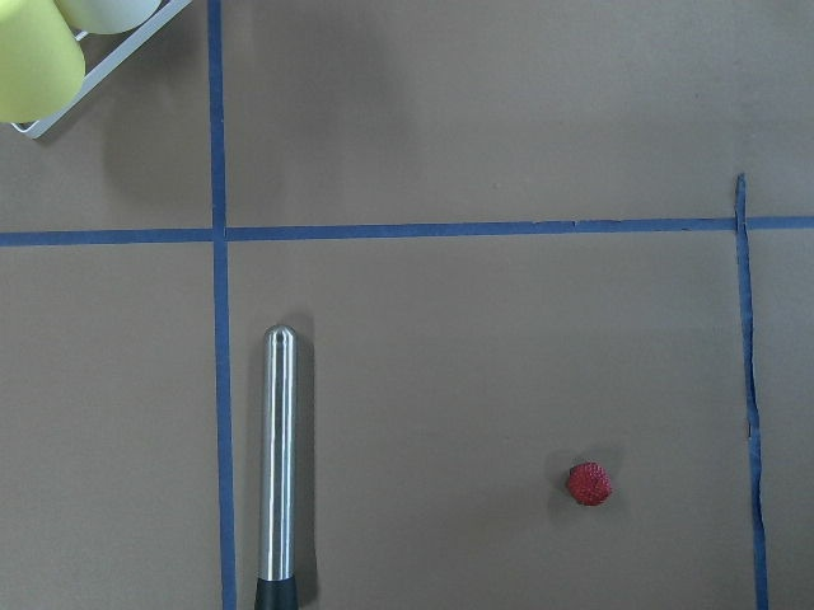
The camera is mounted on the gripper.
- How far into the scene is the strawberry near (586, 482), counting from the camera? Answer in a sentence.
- The strawberry near (586, 482) is at a depth of 41.9 cm.
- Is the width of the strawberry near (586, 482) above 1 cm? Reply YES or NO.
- YES.
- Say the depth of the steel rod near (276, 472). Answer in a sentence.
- Looking through the camera, the steel rod near (276, 472) is about 40.8 cm away.
